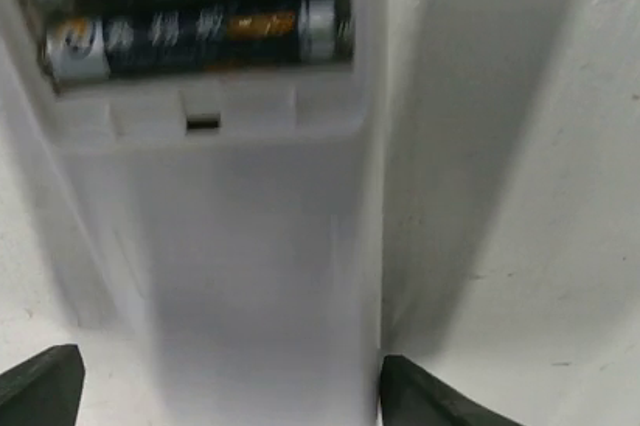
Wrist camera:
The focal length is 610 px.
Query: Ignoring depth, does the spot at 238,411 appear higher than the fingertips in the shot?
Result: No
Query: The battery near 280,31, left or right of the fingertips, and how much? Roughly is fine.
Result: Right 1cm
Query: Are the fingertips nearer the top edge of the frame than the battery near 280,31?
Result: No
